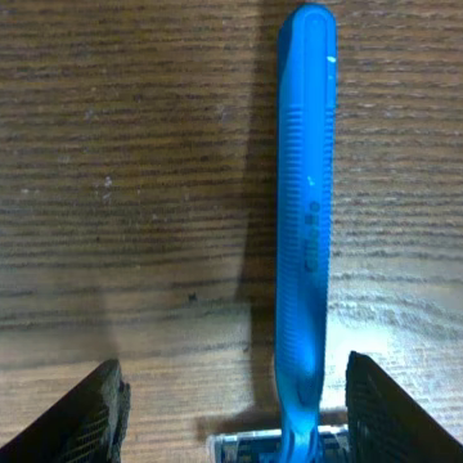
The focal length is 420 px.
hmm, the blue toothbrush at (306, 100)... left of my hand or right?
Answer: right
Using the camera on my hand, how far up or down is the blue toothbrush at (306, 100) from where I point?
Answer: up: 6.0 centimetres
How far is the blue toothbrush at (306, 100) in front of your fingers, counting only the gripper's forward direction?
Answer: approximately 1.4 centimetres
